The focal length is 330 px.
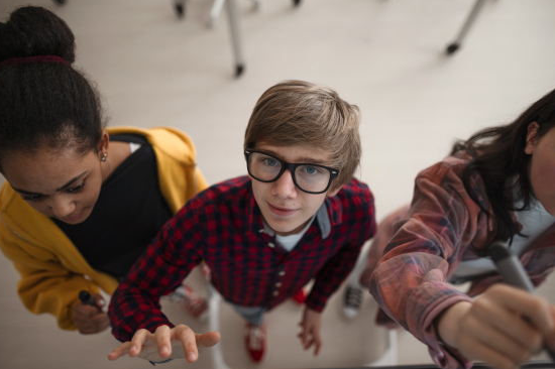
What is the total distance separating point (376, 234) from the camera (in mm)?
1151

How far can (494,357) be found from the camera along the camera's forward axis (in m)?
0.33

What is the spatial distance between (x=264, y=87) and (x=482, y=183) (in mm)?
1086

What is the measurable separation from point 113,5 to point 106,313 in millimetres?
1473

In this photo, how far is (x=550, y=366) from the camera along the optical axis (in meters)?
0.38

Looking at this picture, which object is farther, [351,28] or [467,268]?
[351,28]

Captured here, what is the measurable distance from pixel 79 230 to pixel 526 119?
3.26 ft

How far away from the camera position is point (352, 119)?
0.63m

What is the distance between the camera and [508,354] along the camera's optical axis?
32cm

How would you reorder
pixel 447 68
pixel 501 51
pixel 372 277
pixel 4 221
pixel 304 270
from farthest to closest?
1. pixel 447 68
2. pixel 501 51
3. pixel 304 270
4. pixel 4 221
5. pixel 372 277

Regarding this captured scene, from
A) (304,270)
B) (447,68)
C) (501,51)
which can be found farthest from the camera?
(447,68)

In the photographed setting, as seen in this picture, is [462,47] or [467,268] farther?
[462,47]

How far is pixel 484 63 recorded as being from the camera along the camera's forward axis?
1494 millimetres

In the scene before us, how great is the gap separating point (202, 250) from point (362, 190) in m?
0.42

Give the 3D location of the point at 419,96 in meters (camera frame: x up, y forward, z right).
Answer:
(0.41, 1.57, 0.66)

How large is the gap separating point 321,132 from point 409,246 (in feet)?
0.85

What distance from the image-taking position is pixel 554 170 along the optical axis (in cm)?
54

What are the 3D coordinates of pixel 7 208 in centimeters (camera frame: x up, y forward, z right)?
(-5, 72, -59)

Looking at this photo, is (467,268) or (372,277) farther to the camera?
(467,268)

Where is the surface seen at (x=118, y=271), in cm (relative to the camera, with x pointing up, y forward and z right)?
(-24, 92, -44)

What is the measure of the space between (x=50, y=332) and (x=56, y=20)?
888mm

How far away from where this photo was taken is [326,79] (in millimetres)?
1670

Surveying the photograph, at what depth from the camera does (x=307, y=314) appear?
1.07m
